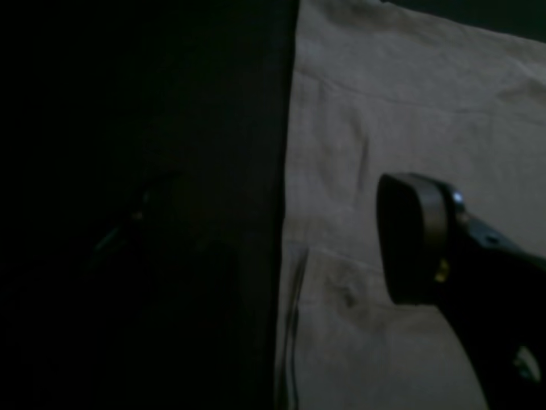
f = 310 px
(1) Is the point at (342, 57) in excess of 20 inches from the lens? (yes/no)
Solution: No.
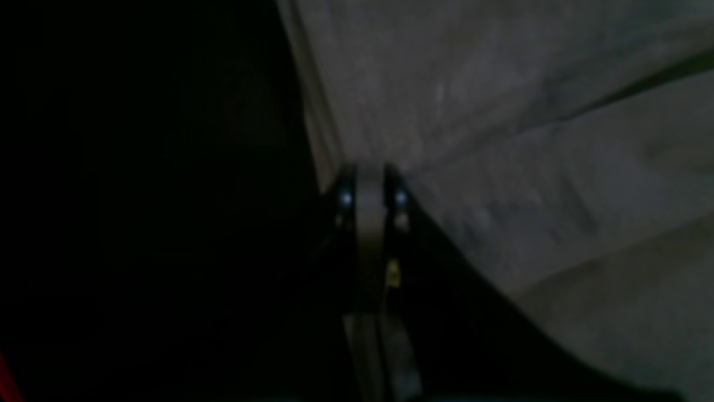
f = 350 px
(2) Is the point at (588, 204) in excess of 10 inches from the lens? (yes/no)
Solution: No.
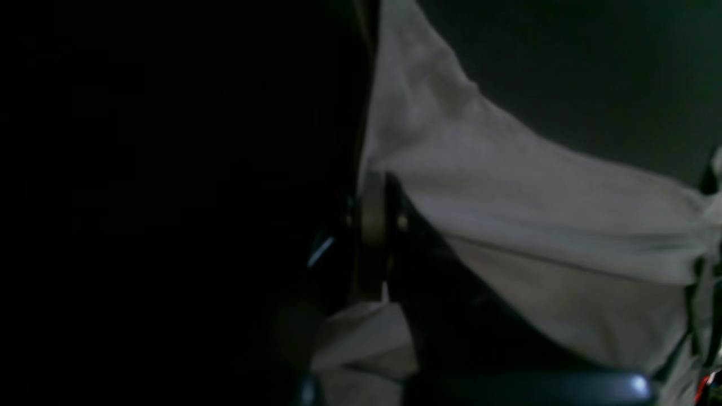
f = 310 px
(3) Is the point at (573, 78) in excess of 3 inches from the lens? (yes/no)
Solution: Yes.
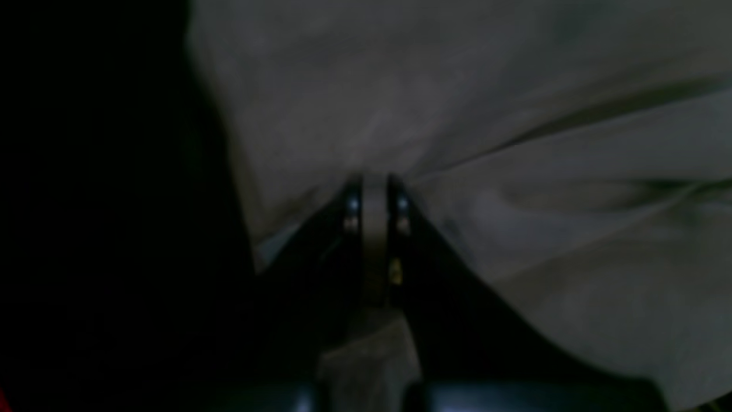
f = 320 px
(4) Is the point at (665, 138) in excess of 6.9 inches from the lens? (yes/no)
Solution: No.
